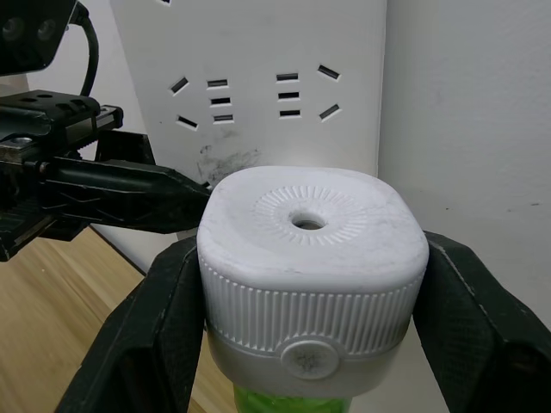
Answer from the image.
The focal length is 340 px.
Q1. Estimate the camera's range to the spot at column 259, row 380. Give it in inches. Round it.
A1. 3 inches

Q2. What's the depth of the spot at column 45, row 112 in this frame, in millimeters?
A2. 126 millimeters

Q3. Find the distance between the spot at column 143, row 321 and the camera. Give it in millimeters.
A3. 61 millimeters

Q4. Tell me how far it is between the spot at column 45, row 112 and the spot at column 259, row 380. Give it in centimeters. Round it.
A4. 12 centimeters

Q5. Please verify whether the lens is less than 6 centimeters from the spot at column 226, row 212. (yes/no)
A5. no

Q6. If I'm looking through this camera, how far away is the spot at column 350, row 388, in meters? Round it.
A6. 0.08 meters

